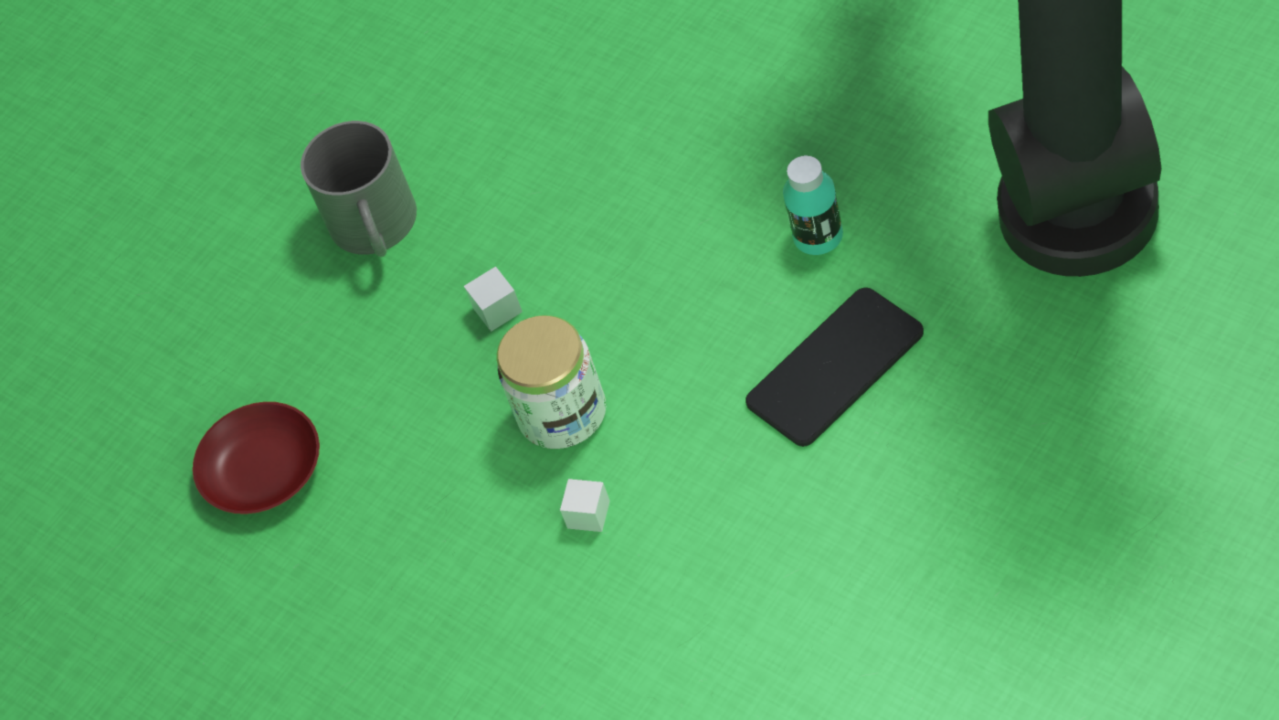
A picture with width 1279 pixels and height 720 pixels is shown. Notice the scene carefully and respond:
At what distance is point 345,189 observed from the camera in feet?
8.107

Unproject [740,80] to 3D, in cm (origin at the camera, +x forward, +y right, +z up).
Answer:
(246.8, 9.6, 26.5)

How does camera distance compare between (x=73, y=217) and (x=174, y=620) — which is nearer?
(x=174, y=620)

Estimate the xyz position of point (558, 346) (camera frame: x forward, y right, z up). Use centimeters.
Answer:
(220.8, -6.9, 1.1)

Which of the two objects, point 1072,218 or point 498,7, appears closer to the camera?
point 1072,218

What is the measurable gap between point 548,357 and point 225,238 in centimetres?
43.4

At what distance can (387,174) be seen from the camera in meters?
2.372

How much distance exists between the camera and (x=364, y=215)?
235.6 centimetres

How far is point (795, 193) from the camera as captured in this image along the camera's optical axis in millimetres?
2281

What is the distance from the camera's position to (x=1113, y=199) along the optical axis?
2.245m

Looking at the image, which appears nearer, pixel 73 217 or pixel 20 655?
pixel 20 655

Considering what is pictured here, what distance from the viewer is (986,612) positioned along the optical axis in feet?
6.912

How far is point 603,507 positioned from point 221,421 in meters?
0.369

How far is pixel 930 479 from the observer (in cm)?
218.6

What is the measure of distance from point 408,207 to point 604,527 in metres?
0.399

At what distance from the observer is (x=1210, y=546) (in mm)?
2103

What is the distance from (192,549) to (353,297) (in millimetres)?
287
